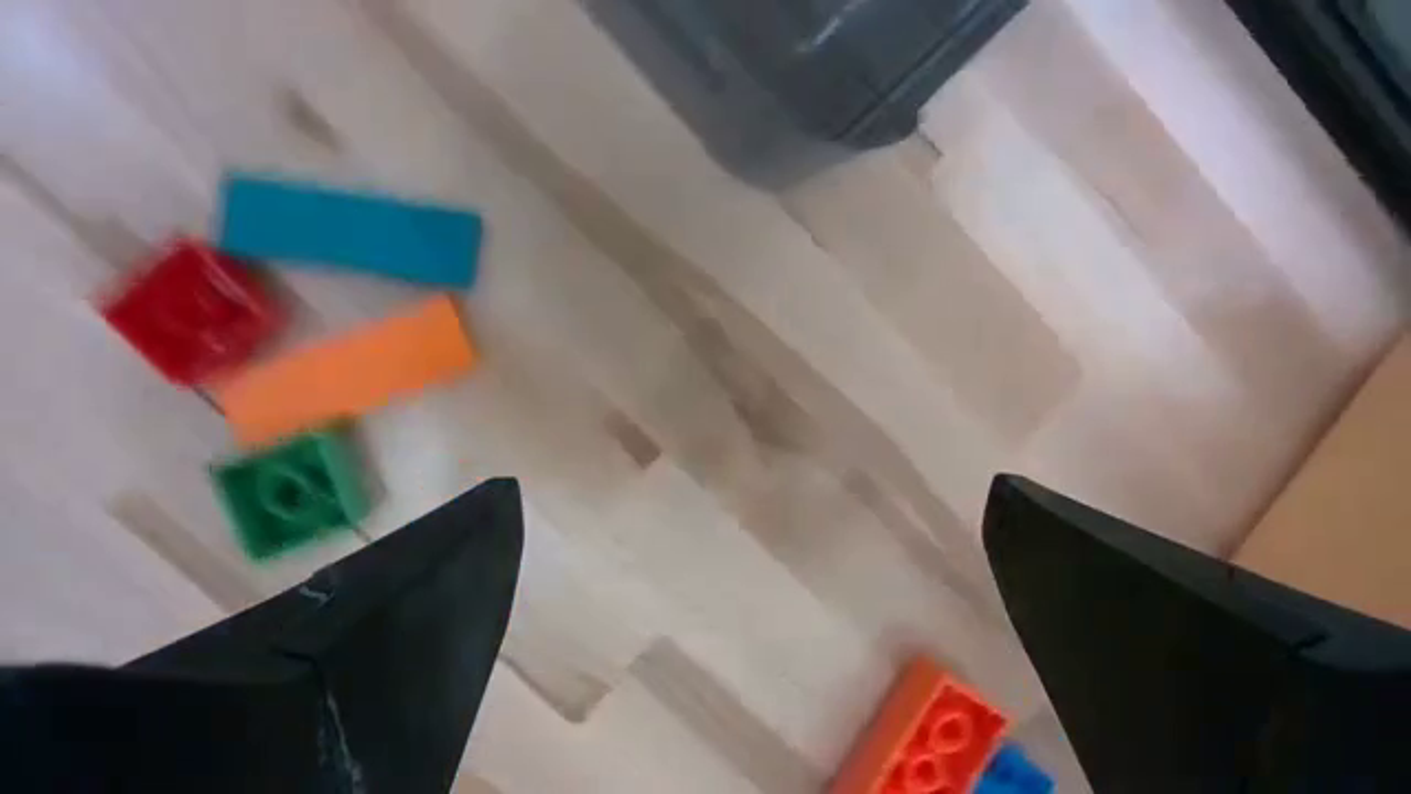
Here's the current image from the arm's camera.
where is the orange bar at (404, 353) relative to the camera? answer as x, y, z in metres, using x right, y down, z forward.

[-0.088, -0.012, 0.211]

